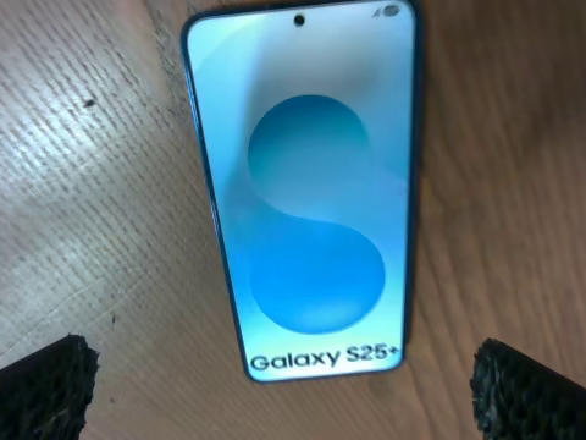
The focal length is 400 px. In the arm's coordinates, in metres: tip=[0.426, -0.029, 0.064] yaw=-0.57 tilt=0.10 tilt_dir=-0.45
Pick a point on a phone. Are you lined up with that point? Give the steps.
Phone: pixel (303, 71)
Spot straight below the gripper: (266, 234)
Offset right in the image ≈ 0.013 m
Offset up in the image ≈ 0.059 m
Image right, in the arm's axes = (cos(yaw), sin(yaw)) = (cos(-0.57), sin(-0.57)) = (0.842, -0.540)
Image up, in the arm's axes = (-sin(yaw), cos(yaw)) = (0.540, 0.842)
Move = offset right × image right + offset up × image up = 0.013 × (0.842, -0.540) + 0.059 × (0.540, 0.842) = (0.043, 0.043) m
New position = tip + move = (0.426, -0.029) + (0.043, 0.043) = (0.469, 0.014) m
Length of the move = √(0.043² + 0.043²) = 0.061 m
Lined up (within 0.02 m)? 0.061 ≥ 0.02, so no
